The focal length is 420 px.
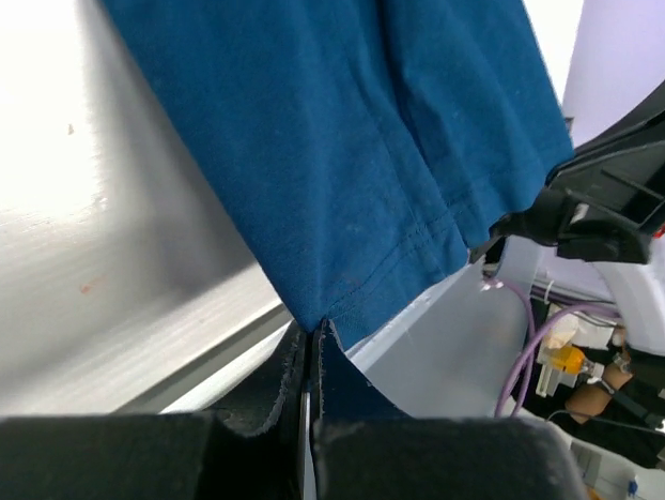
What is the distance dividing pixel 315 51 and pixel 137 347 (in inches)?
5.51

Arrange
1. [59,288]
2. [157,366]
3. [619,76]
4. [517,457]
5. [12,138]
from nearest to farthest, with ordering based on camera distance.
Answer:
1. [517,457]
2. [12,138]
3. [59,288]
4. [157,366]
5. [619,76]

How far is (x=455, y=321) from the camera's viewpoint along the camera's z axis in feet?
1.512

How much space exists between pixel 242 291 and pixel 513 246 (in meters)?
0.480

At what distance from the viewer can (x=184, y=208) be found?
0.534ft

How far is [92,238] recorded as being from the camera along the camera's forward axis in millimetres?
138

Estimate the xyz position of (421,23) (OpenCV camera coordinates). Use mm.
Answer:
(42, -106, 193)

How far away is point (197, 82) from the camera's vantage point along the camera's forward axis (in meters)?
0.141

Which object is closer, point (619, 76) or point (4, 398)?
point (4, 398)

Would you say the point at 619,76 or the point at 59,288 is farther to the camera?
the point at 619,76

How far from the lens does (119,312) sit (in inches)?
6.03

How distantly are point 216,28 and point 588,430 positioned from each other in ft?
5.443

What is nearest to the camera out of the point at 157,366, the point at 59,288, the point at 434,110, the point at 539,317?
the point at 59,288

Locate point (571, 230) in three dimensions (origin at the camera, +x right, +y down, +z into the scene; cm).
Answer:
(23.6, -1.9, 40.7)

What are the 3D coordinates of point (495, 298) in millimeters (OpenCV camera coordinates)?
(223, 66, 567)

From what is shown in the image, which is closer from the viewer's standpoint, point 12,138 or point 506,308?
point 12,138

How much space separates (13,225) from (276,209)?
7.9cm

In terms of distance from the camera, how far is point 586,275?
0.716 metres

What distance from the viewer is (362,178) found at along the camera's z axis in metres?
0.196

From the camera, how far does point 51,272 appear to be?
0.132m

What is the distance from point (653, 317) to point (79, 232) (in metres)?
0.550

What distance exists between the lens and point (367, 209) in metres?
0.195

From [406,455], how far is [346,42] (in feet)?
0.620
